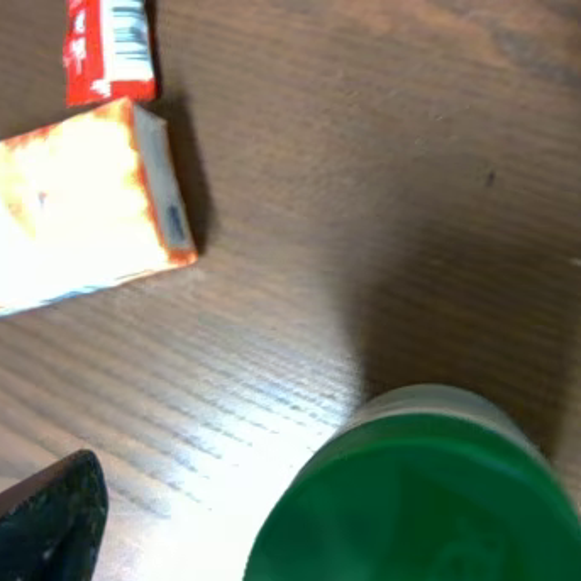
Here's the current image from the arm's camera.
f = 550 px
How far away from the viewer does the green lid sit? No need to be exact. Spell it out.

Nine centimetres.

how far to the red stick pack from gripper tips in each direction
No need to be exact. Spell it out.

Nine centimetres to the left, seven centimetres up and fourteen centimetres forward.

Which way is the green lid, left or right of the gripper jaws?

Right.

